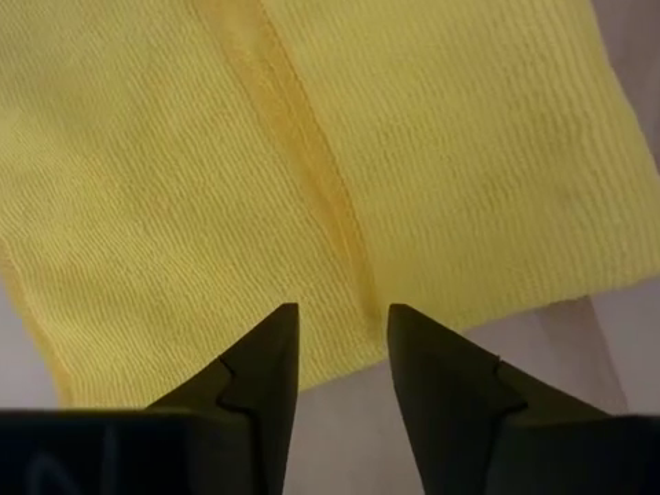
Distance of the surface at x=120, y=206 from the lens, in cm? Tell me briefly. In this image, the depth of the surface at x=120, y=206 is roughly 15.1cm.
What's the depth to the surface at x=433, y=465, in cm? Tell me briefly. The surface at x=433, y=465 sits 8.0cm from the camera.
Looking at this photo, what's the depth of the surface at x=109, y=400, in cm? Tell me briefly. Along the camera's viewing axis, the surface at x=109, y=400 is 16.7cm out.
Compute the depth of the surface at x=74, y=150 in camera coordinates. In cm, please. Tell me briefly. From the viewpoint of this photo, the surface at x=74, y=150 is 15.1cm away.
